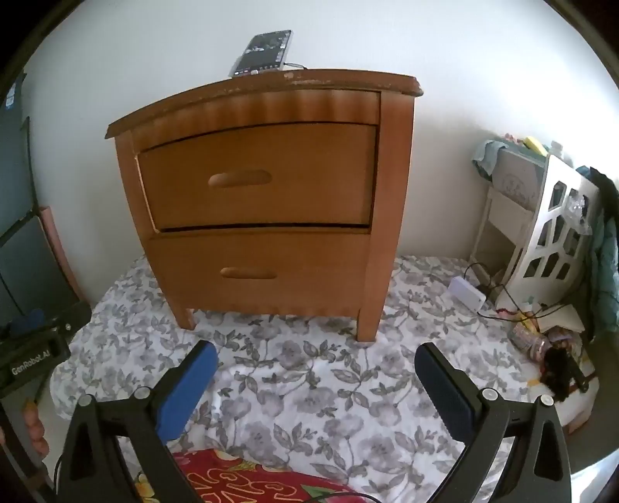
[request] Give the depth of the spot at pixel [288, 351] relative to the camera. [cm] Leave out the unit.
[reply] 47.9
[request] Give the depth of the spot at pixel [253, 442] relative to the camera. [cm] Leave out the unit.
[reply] 32.1
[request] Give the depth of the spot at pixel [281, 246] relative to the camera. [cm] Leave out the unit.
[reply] 35.4
